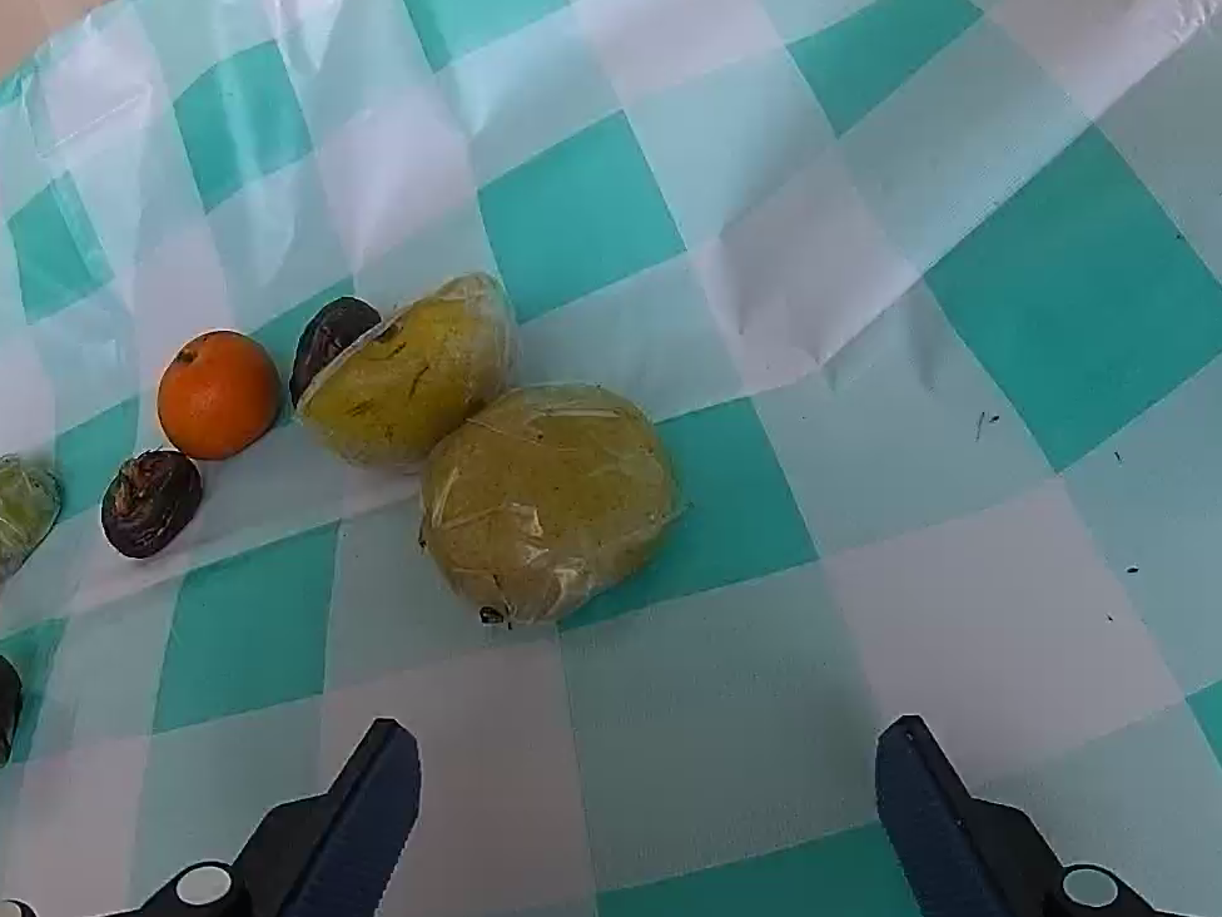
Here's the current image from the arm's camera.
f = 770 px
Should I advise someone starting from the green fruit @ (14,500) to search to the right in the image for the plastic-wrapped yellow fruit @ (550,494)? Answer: yes
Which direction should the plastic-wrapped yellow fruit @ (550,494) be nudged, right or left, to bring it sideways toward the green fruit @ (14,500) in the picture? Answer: left
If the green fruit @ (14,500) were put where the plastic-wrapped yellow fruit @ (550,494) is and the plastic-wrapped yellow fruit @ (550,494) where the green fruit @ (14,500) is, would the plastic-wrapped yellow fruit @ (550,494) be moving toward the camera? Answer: no
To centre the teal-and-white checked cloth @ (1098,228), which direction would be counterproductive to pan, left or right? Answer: left
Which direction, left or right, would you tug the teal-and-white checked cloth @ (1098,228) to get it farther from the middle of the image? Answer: right
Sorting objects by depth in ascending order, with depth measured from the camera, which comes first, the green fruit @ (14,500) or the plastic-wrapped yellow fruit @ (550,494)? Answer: the plastic-wrapped yellow fruit
